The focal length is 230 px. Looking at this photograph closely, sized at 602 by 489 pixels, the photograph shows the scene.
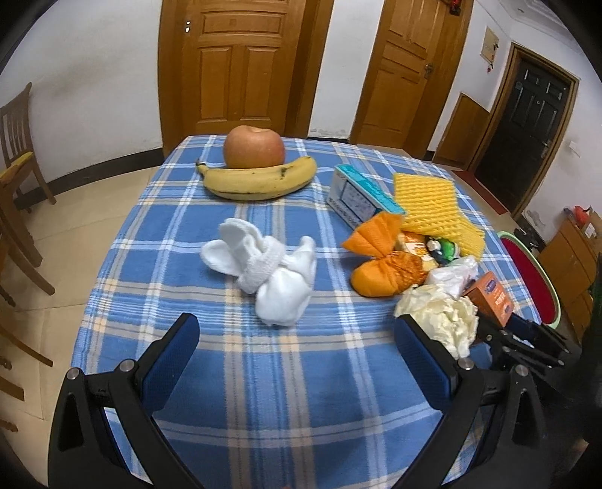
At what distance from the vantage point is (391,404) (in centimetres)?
12.6

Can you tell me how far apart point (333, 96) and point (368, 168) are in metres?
1.34

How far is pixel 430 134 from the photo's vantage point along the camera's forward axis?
180.0 centimetres

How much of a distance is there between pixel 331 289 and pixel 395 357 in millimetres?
77

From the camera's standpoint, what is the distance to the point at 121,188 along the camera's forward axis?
110.6cm

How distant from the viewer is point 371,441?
0.11 m

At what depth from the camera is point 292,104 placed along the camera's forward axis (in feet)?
4.68

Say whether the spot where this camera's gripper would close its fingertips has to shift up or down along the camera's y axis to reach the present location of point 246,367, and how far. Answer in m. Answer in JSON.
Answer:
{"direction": "down", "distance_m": 0.043}

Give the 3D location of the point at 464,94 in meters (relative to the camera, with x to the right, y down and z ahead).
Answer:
(1.676, -1.556, 1.474)

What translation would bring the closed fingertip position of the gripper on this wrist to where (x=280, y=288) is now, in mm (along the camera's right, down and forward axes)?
(-11, -10, 10)

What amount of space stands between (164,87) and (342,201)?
138.6 centimetres

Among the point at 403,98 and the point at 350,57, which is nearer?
the point at 350,57

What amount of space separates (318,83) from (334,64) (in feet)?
0.60

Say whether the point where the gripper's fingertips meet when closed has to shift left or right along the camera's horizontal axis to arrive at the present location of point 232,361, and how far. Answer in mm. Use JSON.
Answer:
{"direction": "left", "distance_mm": 44}

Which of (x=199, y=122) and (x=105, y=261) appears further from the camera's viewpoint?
(x=199, y=122)

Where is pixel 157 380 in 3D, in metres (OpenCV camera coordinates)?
(-0.052, 0.048, 0.063)

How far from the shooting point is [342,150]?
1.246 ft

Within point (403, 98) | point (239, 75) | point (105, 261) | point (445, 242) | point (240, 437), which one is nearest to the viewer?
point (240, 437)

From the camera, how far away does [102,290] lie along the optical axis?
14.5 cm

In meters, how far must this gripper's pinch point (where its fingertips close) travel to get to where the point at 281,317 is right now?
0.02

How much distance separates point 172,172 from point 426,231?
1.049 ft

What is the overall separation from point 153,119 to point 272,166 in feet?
4.41

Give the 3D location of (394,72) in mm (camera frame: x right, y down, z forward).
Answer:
(825, -1516, 1434)

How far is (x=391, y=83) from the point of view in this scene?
4.988ft

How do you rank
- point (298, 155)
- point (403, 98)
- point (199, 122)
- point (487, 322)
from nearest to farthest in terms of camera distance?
point (487, 322)
point (298, 155)
point (199, 122)
point (403, 98)

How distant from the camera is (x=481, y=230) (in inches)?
10.50
